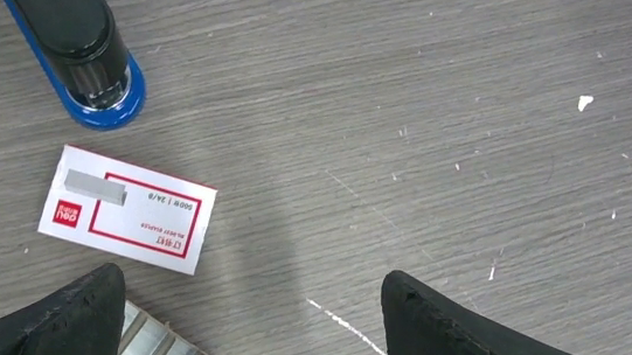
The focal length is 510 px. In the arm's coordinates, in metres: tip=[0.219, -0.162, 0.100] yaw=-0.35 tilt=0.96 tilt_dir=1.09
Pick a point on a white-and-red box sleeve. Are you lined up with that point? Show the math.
White-and-red box sleeve: at (150, 218)
Going straight down, the gripper lands at: (218, 272)
Error right in the image ≈ -0.031 m
Error up in the image ≈ 0.024 m
Image right, in the arm's axes = (cos(yaw), sin(yaw)) = (cos(-0.35), sin(-0.35)) = (0.939, -0.343)
Image up, in the arm's axes = (-sin(yaw), cos(yaw)) = (0.343, 0.939)
Move = error right × image right + error up × image up = -0.031 × (0.939, -0.343) + 0.024 × (0.343, 0.939) = (-0.021, 0.033) m
New position = tip + move = (0.219, -0.162) + (-0.021, 0.033) = (0.198, -0.129) m
Distance to move = √((-0.021)² + 0.033²) = 0.039 m
Lined up (within 0.02 m)? 0.039 ≥ 0.02, so no
